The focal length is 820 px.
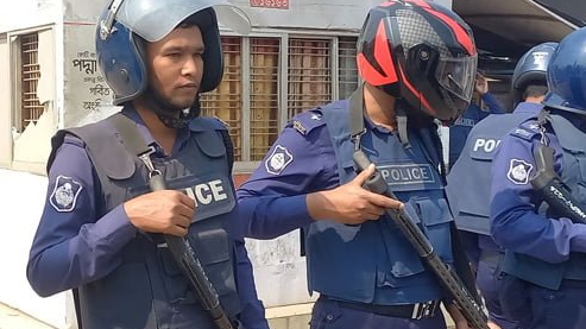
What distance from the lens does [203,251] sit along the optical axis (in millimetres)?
2439

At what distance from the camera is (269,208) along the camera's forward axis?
9.36ft

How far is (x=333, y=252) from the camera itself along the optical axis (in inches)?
115

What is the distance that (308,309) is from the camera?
250 inches

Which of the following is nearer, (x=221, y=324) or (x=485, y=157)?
(x=221, y=324)

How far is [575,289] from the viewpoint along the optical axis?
10.8ft

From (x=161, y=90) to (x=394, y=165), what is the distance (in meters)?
0.92

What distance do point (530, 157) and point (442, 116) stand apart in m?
0.52

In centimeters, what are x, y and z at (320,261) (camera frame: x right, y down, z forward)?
(10, 35, 297)

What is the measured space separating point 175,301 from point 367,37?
4.19ft

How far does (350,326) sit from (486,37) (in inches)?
265

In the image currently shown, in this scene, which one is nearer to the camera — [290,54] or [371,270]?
[371,270]

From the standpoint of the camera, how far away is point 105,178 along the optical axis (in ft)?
7.75

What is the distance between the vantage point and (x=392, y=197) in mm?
2780

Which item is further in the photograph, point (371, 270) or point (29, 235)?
point (29, 235)

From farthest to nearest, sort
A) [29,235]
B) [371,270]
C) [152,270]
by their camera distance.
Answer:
[29,235] → [371,270] → [152,270]

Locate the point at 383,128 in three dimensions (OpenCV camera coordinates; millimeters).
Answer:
(322, -128, 3027)

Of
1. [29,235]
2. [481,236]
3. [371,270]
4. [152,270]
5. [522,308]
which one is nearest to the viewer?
[152,270]

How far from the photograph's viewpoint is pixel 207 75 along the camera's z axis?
8.72 ft

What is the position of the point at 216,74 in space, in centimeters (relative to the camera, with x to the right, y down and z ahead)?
(-25, -29, 267)

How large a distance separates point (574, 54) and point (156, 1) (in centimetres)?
188

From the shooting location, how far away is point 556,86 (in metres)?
3.54

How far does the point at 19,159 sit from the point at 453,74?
13.4ft
